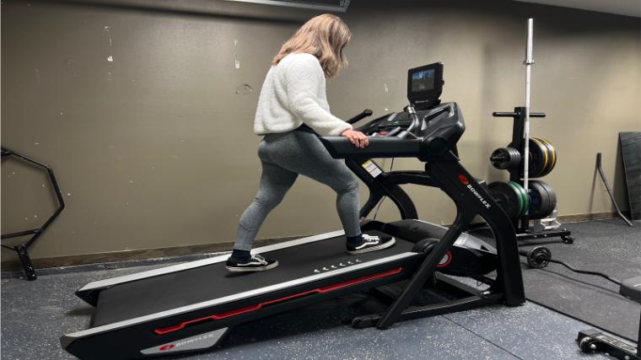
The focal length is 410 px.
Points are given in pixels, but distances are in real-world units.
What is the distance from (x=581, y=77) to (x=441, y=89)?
3010mm

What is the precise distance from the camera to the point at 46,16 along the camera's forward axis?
274cm

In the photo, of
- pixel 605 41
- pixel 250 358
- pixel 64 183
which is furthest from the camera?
pixel 605 41

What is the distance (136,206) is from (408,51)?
2586 millimetres

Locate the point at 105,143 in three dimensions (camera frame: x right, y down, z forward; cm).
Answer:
(-155, -26, 291)

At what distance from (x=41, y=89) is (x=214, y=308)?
2.16m

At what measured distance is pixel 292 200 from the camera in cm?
335

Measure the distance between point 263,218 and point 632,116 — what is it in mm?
4606

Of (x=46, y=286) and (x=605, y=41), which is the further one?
(x=605, y=41)

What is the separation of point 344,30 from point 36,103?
2.22m

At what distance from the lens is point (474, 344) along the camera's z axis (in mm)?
1736

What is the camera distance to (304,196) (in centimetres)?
338

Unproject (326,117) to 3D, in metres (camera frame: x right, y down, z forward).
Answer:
(0.03, -0.27, 1.75)

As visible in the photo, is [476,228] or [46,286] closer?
[46,286]

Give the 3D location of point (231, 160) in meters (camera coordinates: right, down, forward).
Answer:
(-0.70, -0.15, 3.18)

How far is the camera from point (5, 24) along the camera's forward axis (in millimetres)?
2678

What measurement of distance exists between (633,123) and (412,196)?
2886 millimetres

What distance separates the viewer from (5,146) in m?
2.74

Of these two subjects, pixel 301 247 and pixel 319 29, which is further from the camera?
pixel 301 247

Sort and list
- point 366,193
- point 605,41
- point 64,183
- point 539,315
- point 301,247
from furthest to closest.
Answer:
1. point 605,41
2. point 366,193
3. point 64,183
4. point 301,247
5. point 539,315

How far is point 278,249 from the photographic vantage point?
237cm

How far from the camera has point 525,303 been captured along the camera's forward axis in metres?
2.16

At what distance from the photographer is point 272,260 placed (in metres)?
2.11
